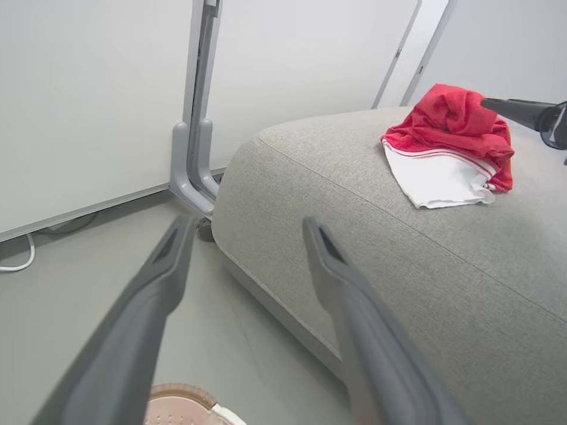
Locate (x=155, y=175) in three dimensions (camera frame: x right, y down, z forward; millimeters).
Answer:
(-314, -91, 681)

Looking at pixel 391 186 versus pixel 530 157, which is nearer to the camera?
pixel 391 186

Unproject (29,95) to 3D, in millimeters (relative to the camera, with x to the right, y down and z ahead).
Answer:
(-393, -182, 398)

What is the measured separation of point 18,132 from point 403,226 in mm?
583

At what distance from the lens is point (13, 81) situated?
0.373 metres

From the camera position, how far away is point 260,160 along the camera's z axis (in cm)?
44.2

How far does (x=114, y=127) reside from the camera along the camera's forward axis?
538 millimetres

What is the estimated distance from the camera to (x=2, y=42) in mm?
340

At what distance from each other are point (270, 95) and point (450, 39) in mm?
899

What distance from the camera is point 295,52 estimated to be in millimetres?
830

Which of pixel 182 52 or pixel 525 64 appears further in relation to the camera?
pixel 525 64

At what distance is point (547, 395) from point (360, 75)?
1.188m

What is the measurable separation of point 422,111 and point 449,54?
1072 millimetres

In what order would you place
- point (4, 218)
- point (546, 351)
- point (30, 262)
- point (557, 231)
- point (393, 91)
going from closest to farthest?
point (546, 351), point (557, 231), point (4, 218), point (30, 262), point (393, 91)

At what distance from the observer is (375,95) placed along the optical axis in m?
1.449

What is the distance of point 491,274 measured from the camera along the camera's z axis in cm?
30.5

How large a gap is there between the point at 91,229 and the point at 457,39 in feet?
4.907

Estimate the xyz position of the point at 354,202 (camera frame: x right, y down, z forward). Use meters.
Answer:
(0.087, -0.013, 0.366)

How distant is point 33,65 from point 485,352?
68.3 centimetres

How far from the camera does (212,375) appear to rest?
469 mm

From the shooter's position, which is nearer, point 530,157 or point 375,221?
point 375,221

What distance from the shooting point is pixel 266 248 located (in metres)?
0.452

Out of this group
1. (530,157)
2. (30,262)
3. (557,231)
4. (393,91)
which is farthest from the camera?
(393,91)
